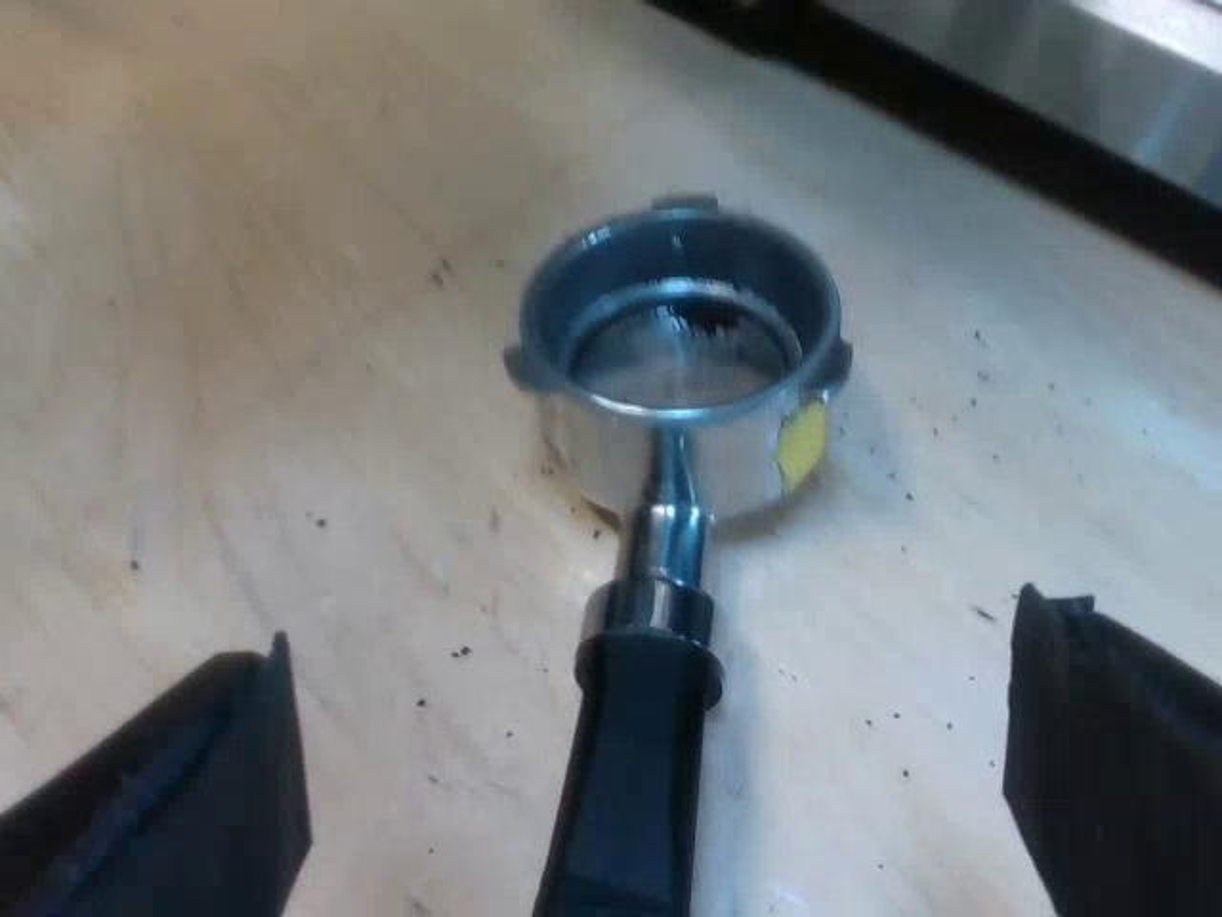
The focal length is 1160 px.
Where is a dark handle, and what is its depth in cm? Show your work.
Position in the image: (625, 822)
Endpoints: (567, 770), (697, 788)
Apparent size = √((697 − 567)² + (788 − 770)²) = 131 px
Actual size ≈ 2.1 cm
Distance = focal length × actual size / apparent size = 1160 × 2.1 / 131 = 18.6 cm
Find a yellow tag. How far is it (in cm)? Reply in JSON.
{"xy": [804, 434], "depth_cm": 21.1}
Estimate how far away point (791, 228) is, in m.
0.288
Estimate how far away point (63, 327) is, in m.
0.264
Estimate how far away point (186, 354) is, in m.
0.260
